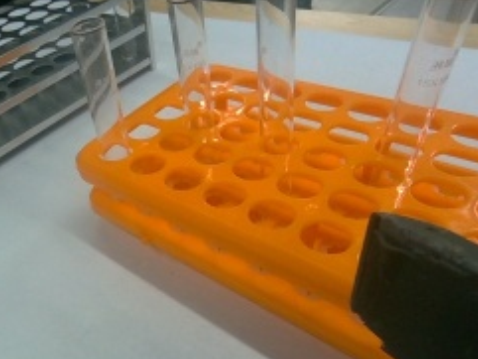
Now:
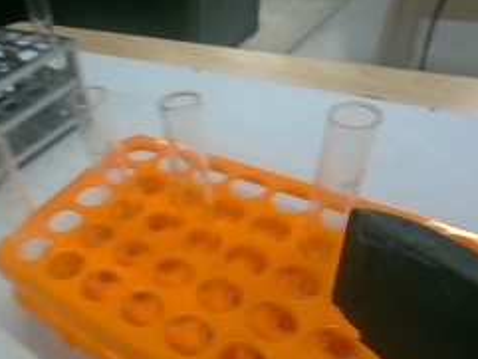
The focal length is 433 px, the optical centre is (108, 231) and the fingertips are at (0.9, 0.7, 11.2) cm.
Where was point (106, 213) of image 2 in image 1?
[184, 125]
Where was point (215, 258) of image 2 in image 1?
[293, 158]
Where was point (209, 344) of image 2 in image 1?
[290, 222]
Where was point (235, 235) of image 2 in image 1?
[312, 139]
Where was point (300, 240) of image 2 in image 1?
[378, 143]
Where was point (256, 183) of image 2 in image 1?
[333, 100]
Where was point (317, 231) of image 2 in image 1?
[395, 135]
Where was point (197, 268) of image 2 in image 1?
[275, 165]
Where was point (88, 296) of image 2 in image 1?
[170, 186]
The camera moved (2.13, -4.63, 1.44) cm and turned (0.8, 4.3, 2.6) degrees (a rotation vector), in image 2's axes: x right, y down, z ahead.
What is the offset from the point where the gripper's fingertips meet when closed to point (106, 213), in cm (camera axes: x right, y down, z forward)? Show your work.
Same point in image 1: (184, 125)
Lens distortion: small
Without the rotation = (184, 125) rotated by (-0.8, -4.3, -2.6) degrees = (146, 130)
Shift in y = 130 - 213 = -83 px
Pixels from centre = 130 - 231 = -101 px
Depth = (focal length * move down - pixels from centre * move ahead) / shift = (433 * (-4.63) - (-101) * 1.44) / (-83) = (-2004.79 - (-145.44)) / (-83) = -1859.35 / (-83) = 22.4 cm
Right of the camera = (x - centre x) * depth / focal length = (106 - 108) * 22.4 / 433 = -0.1 cm
Down from the camera = (y - centre y) * depth / focal length = (213 - 231) * 22.4 / 433 = -0.9 cm
Offset = (right, down, depth) - fingertips = (-0.1, -0.9, 22.4) - (0.9, 0.7, 11.2) = (-1.0, -1.6, 11.2) cm
Between the fingers? no
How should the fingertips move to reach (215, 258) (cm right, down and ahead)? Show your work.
Same point in image 1: (293, 158)
Lens distortion: small
Without the rotation = (293, 158) rotated by (-0.8, -4.3, -2.6) degrees = (252, 159)
Shift in y = 159 - 258 = -99 px
Pixels from centre = 159 - 231 = -72 px
Depth = (focal length * move down - pixels from centre * move ahead) / shift = (433 * (-4.63) - (-72) * 1.44) / (-99) = (-2004.79 - (-103.68)) / (-99) = -1901.11 / (-99) = 19.2 cm
Right of the camera = (x - centre x) * depth / focal length = (215 - 108) * 19.2 / 433 = 4.7 cm
Down from the camera = (y - centre y) * depth / focal length = (258 - 231) * 19.2 / 433 = 1.2 cm
Offset = (right, down, depth) - fingertips = (4.7, 1.2, 19.2) - (0.9, 0.7, 11.2) = (3.8, 0.5, 8.0) cm
Between the fingers? no
